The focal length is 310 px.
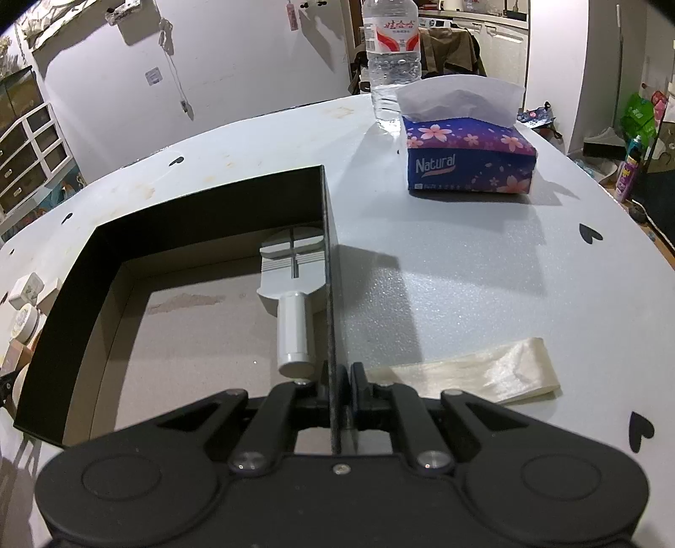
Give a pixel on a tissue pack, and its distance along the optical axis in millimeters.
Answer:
[468,165], 229 millimeters

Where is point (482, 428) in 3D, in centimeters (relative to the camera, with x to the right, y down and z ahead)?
(3.1, 3.1, 6.2)

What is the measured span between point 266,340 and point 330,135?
0.292 metres

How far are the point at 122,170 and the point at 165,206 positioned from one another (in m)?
0.424

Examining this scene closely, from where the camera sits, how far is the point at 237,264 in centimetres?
23.2

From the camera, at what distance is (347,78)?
89.1cm

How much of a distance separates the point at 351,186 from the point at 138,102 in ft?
3.402

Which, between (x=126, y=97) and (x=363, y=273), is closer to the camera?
(x=363, y=273)

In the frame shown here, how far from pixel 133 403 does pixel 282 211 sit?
16.8 cm

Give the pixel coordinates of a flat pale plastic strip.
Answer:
(473, 371)

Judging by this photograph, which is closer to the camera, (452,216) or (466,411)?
(466,411)

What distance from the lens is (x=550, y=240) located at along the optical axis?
21.2cm

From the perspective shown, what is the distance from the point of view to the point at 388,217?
247mm

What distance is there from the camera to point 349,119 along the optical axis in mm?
395

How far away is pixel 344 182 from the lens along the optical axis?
0.950 feet

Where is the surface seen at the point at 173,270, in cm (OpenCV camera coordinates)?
(-14.5, -1.9, 23.8)

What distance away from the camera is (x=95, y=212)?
1.201 ft

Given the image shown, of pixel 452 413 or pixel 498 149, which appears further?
pixel 498 149

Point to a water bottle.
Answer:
(392, 55)

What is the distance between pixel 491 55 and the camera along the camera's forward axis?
1.362m

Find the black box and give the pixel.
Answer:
(325, 253)
